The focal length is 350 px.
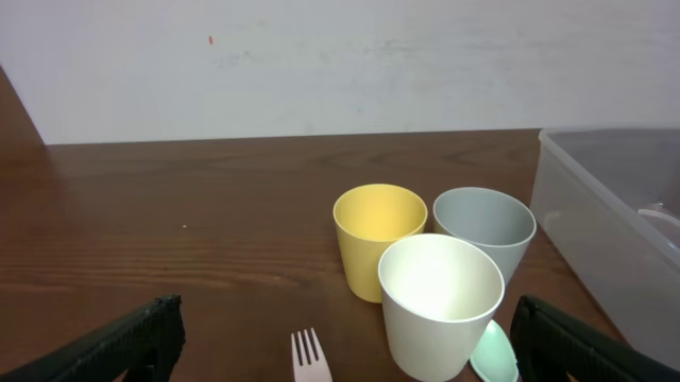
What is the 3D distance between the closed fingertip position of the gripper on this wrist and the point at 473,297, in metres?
0.169

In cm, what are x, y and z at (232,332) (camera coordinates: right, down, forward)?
(-8.9, 11.6, 28.2)

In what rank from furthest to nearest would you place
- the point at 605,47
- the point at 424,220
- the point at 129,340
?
1. the point at 605,47
2. the point at 424,220
3. the point at 129,340

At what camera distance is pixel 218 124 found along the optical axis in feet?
1.966

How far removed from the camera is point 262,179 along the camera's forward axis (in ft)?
1.603

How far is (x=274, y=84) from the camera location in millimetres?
557

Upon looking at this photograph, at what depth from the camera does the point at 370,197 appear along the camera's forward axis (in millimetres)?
305

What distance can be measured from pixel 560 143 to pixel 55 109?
76.0 centimetres

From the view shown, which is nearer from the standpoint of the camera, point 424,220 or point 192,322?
point 424,220

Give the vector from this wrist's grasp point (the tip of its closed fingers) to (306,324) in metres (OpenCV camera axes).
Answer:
(-0.027, 0.076, 0.191)

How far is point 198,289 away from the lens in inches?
12.70

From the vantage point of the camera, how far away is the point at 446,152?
539 millimetres

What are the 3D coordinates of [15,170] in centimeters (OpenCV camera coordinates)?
(-51.9, -3.5, 54.5)

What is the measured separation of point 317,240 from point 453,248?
0.556 ft

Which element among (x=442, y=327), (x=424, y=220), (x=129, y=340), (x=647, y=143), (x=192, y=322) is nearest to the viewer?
(x=129, y=340)

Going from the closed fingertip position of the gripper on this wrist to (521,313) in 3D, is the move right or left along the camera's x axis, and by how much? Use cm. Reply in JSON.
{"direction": "right", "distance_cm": 4.7}

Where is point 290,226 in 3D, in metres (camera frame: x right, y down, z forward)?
(-0.058, 0.040, 0.398)

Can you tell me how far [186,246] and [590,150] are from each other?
43.8 centimetres

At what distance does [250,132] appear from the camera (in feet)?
1.989

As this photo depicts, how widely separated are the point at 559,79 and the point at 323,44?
0.377 meters

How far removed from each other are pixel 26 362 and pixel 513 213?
403 millimetres

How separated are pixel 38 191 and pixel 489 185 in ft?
2.061

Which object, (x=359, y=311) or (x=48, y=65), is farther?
(x=48, y=65)

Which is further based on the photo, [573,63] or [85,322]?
[573,63]

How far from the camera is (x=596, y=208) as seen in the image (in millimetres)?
268

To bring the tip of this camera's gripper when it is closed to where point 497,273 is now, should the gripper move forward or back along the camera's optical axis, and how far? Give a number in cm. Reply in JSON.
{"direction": "forward", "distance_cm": 11.4}

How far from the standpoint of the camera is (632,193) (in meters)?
0.381
